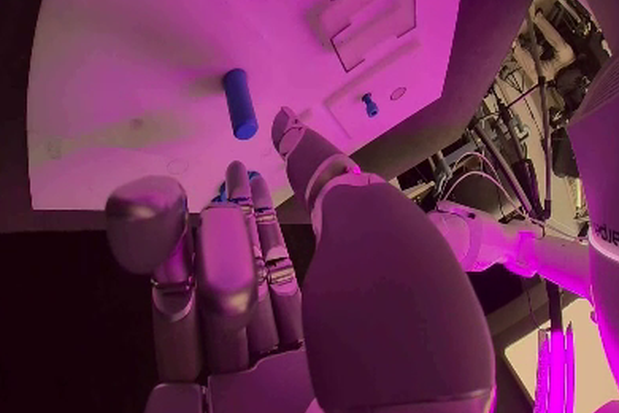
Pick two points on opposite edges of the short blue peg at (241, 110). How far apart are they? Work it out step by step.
Actual size ≈ 4.2 cm
Edge pixels: (233, 70), (247, 139)
Size in pixels = sqrt((247 - 233)^2 + (139 - 70)^2) = 70 px
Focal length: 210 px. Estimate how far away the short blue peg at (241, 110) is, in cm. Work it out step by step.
Depth = focal length * actual size / size in pixels = 210 * 4.2 / 70 = 12.6 cm
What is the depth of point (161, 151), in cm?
15.2
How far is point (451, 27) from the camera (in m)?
0.163
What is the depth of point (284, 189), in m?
0.361
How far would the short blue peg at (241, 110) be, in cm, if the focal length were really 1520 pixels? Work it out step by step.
Depth = focal length * actual size / size in pixels = 1520 * 4.2 / 70 = 91.2 cm
